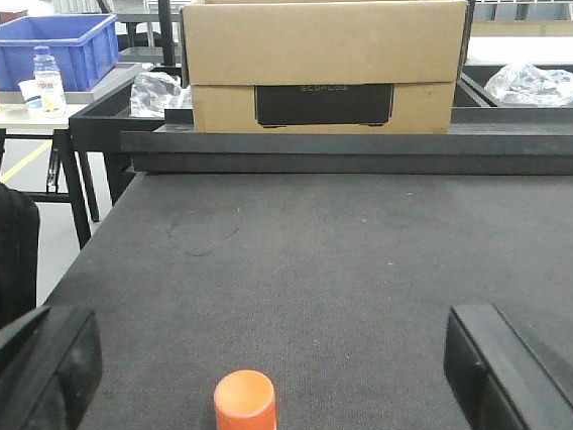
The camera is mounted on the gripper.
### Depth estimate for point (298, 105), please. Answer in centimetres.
About 90.0 cm.

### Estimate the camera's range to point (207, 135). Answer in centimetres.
It's 89.4 cm away.

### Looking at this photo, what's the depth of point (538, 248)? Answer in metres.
0.697 m.

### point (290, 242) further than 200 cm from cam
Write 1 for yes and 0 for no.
0

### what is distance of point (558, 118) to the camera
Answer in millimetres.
Its depth is about 1080 mm.

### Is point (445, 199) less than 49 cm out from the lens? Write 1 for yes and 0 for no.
0

